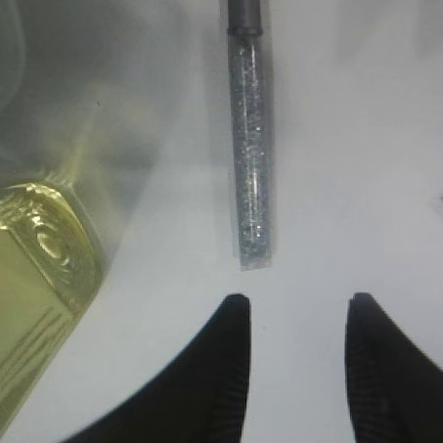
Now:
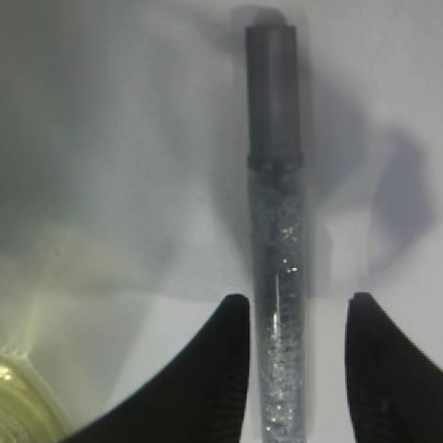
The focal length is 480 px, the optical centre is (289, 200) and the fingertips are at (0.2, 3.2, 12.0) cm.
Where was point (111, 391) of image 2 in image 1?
[129, 221]
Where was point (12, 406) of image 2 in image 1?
[63, 222]
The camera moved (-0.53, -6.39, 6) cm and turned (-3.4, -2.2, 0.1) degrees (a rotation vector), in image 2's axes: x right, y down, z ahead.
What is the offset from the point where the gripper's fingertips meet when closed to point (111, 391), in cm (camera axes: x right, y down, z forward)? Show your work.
Match in image 1: (129, 221)
Lens distortion: small
Corrected for the turn = (129, 221) rotated by (3.4, 2.2, -0.1) degrees = (149, 193)
Disparity in y = 193 - 391 = -198 px
Pixels from centre = 193 - 200 = -7 px
Depth = (focal length * move down - pixels from centre * move ahead) / disparity = (480 * (-6.39) - (-7) * 6) / (-198) = (-3067.2 - (-42)) / (-198) = -3025.2 / (-198) = 15.3 cm
Right of the camera = (x - centre x) * depth / focal length = (111 - 289) * 15.3 / 480 = -5.7 cm
Down from the camera = (y - centre y) * depth / focal length = (391 - 200) * 15.3 / 480 = 6.1 cm
From the fingertips = (right, down, depth) - fingertips = (-5.7, 6.1, 15.3) - (0.2, 3.2, 12.0) = (-5.9, 2.9, 3.3) cm
Between the fingers? no
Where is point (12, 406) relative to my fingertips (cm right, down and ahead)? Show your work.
Match in image 1: (63, 222)
Lens distortion: small
Corrected for the turn = (63, 222) rotated by (3.4, 2.2, -0.1) degrees = (85, 194)
Disparity in y = 194 - 406 = -212 px
Pixels from centre = 194 - 200 = -6 px
Depth = (focal length * move down - pixels from centre * move ahead) / disparity = (480 * (-6.39) - (-6) * 6) / (-212) = (-3067.2 - (-36)) / (-212) = -3031.2 / (-212) = 14.3 cm
Right of the camera = (x - centre x) * depth / focal length = (12 - 289) * 14.3 / 480 = -8.3 cm
Down from the camera = (y - centre y) * depth / focal length = (406 - 200) * 14.3 / 480 = 6.1 cm
From the fingertips = (right, down, depth) - fingertips = (-8.3, 6.1, 14.3) - (0.2, 3.2, 12.0) = (-8.5, 2.9, 2.3) cm
Between the fingers? no
